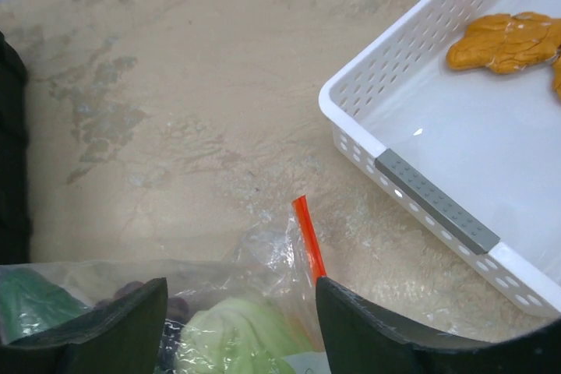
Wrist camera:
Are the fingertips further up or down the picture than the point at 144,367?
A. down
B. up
B.
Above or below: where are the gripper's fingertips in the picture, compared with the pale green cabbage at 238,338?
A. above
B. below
A.
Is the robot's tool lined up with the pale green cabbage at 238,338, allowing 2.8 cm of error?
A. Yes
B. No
B.
